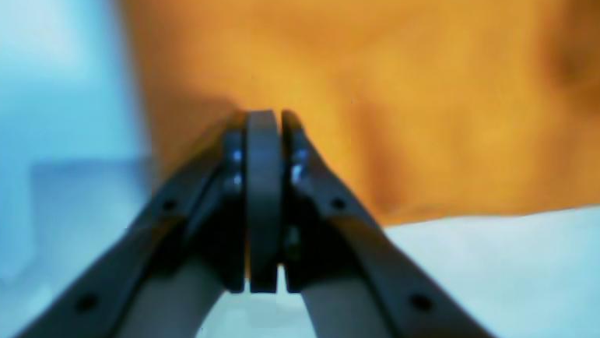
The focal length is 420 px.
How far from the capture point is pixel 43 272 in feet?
0.510

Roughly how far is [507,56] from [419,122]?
0.135 ft

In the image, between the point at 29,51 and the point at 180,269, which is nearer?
the point at 180,269

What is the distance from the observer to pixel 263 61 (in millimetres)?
146

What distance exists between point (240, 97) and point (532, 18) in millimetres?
111

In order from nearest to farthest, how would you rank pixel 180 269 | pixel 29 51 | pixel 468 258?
pixel 180 269, pixel 29 51, pixel 468 258

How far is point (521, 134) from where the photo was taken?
171 millimetres

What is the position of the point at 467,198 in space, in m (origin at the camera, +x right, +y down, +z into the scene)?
(0.065, 0.012, 0.173)

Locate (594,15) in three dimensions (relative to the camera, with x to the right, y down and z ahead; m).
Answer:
(0.110, -0.058, 0.169)

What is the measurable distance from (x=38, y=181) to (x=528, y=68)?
18.7 centimetres

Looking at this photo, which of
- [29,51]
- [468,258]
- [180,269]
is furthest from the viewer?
[468,258]

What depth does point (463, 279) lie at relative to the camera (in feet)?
0.615

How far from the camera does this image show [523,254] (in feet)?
0.615

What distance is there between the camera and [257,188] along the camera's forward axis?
0.311 feet

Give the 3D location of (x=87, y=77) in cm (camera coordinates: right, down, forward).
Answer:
(-7.3, -3.2, 13.9)

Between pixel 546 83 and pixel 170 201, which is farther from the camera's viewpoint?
pixel 546 83

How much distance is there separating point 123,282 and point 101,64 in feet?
0.326

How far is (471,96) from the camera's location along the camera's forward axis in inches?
6.42

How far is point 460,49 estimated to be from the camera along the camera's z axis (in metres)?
0.158

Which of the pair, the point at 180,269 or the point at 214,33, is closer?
the point at 180,269

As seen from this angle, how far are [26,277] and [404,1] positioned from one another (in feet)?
0.570

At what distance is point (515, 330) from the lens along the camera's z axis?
196mm

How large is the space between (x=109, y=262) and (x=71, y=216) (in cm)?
9.8
